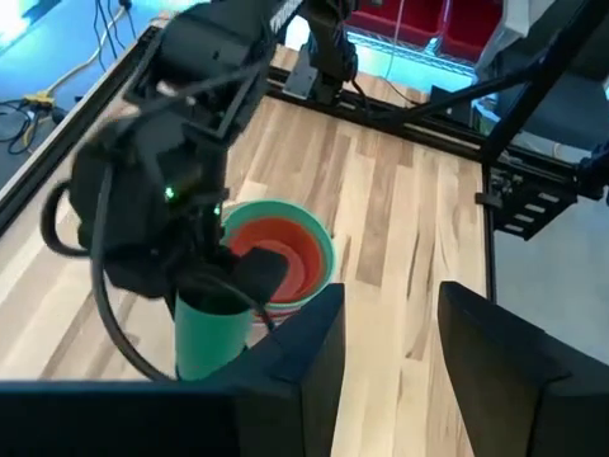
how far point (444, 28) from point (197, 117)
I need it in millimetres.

2261 mm

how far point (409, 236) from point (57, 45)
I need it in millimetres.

2008 mm

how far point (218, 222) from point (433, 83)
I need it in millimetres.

2175 mm

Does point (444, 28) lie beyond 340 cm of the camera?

No

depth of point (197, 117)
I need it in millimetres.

298 mm

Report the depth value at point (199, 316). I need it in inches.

14.5 in

